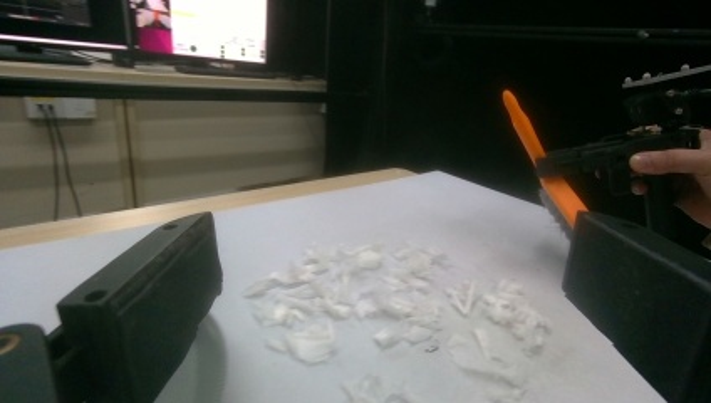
| depth reading for the scraps at pixel (386,294) (cm) | 33 |
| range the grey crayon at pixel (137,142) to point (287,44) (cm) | No grey crayon in view. |
